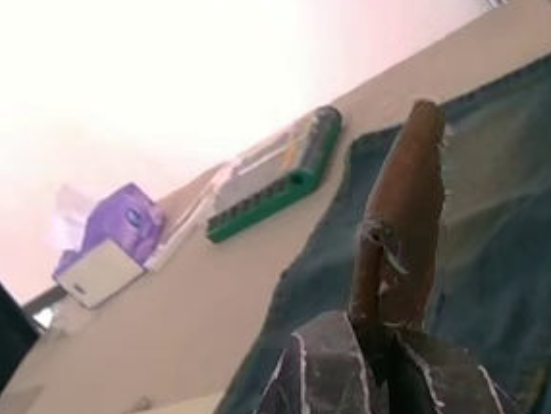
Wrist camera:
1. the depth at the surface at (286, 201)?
27.3 in.
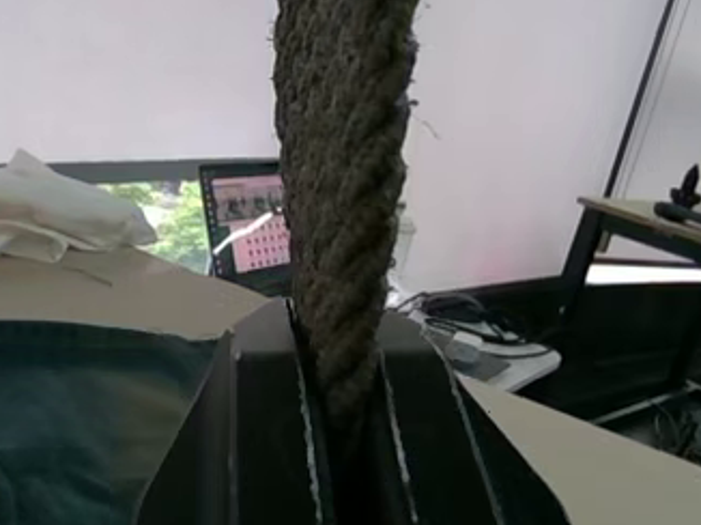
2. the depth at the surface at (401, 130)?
2.7 in.
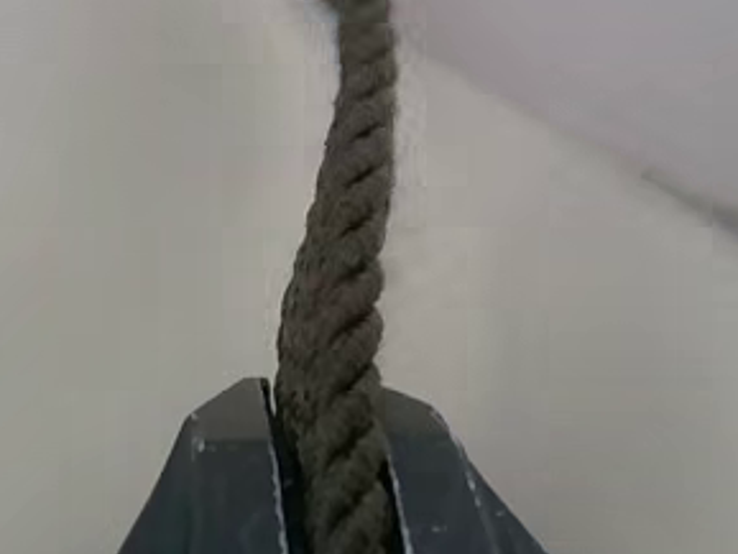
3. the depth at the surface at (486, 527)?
2.7 in.
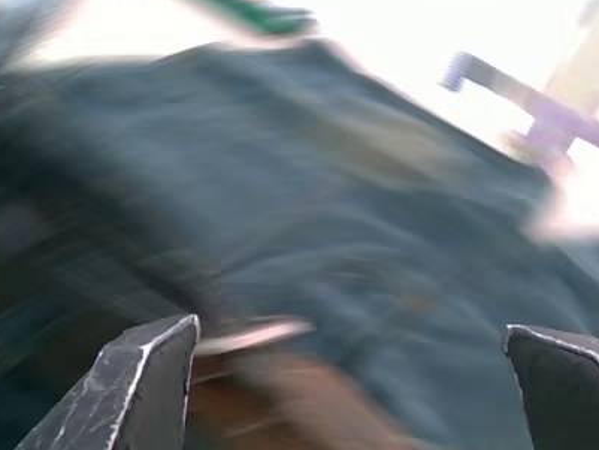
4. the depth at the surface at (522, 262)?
13.0 in.
